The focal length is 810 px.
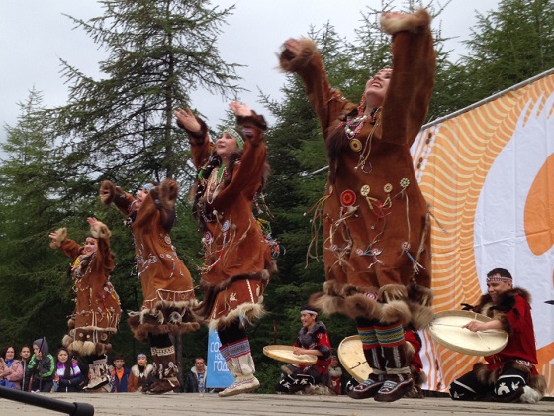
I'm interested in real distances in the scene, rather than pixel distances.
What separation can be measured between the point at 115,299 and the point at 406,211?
5.70 m

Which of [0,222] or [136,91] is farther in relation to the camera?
[0,222]

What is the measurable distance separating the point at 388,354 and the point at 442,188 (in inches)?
175

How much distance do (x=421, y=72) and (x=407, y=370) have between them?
1.74m

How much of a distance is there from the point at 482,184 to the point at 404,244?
3.81 metres

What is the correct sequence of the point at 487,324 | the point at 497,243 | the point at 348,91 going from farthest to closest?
the point at 348,91 → the point at 497,243 → the point at 487,324

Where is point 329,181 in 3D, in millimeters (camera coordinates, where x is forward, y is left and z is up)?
(5154, -338, 167)

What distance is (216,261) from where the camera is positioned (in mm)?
6515

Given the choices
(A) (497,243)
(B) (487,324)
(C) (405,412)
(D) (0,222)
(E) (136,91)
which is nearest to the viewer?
(C) (405,412)

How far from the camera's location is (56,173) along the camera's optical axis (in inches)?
766

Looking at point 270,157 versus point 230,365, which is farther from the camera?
point 270,157

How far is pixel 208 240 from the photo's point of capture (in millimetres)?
6621

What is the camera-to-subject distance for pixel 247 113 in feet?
19.6

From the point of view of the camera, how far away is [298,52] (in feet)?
16.5

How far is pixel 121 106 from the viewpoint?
19070 mm

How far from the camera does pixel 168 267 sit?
7.91 meters

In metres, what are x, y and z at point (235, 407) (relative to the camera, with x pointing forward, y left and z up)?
(4.69, 0.24, -1.16)

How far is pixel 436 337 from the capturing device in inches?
252

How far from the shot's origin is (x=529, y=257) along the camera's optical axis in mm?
7533

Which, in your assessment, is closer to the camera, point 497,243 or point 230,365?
point 230,365

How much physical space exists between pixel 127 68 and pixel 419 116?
580 inches

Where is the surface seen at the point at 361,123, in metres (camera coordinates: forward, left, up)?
(5.04, -0.53, 0.53)

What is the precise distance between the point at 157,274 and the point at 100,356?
2.29 m
